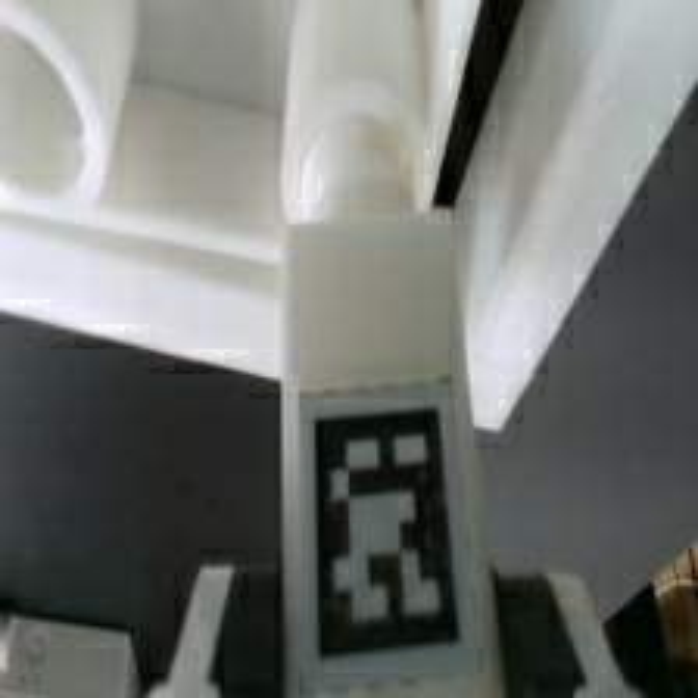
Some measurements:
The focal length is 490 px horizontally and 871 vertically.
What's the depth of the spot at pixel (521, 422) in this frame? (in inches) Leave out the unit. 8.1
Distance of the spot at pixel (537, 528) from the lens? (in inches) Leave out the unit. 10.0
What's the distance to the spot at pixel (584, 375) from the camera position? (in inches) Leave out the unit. 7.4
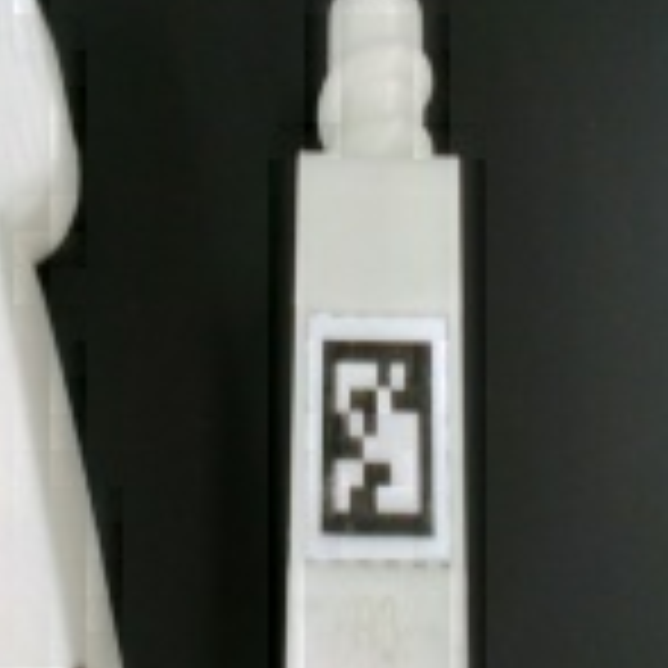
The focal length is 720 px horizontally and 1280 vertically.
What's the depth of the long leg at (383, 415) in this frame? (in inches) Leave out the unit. 4.9
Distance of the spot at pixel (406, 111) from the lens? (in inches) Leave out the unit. 5.6
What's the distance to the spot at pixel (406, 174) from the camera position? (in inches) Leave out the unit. 5.2
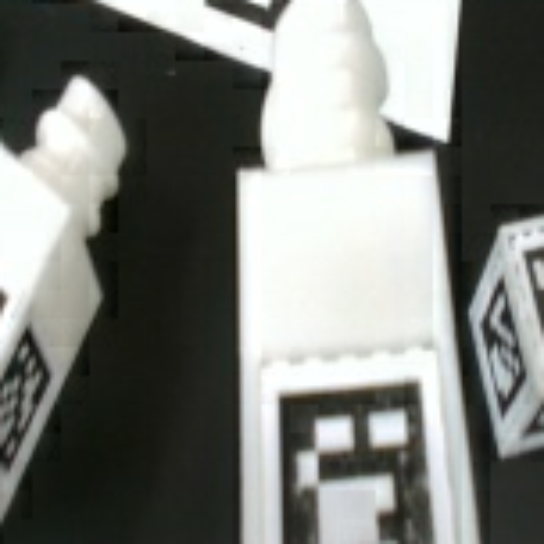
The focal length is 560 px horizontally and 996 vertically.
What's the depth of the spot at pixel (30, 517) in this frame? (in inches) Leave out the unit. 6.6
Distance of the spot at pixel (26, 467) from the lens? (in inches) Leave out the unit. 6.8
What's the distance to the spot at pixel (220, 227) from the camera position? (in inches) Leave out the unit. 7.7
